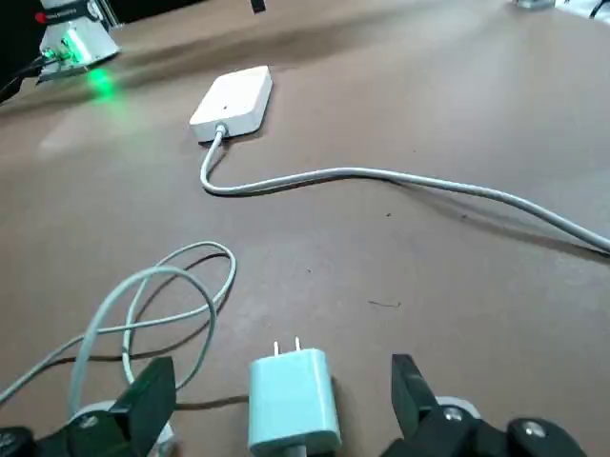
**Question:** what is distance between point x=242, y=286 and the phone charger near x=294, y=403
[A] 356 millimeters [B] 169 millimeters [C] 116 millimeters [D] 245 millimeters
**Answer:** [C] 116 millimeters

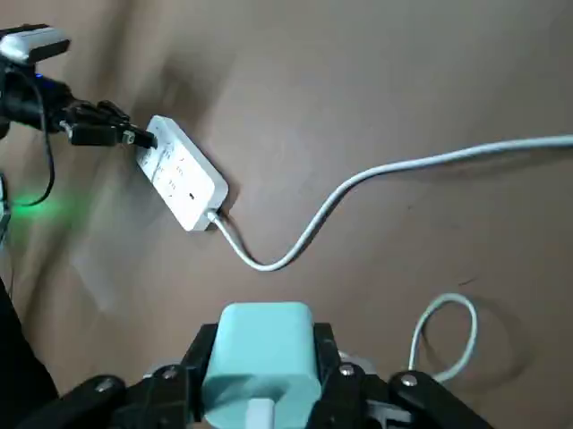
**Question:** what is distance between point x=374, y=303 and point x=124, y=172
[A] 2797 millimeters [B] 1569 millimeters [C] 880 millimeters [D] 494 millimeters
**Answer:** [D] 494 millimeters

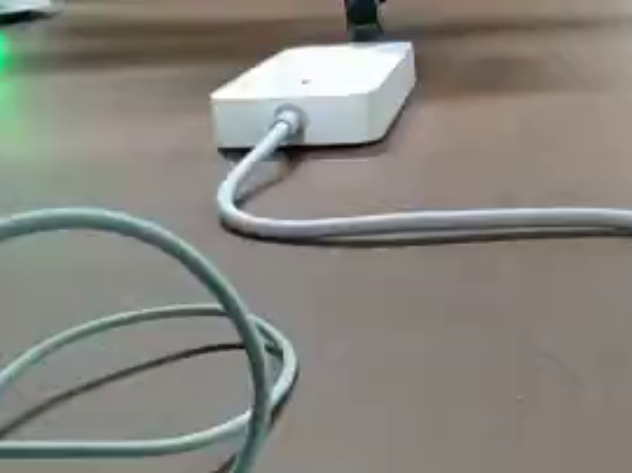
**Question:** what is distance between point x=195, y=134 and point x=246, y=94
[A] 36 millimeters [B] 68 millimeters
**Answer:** [B] 68 millimeters

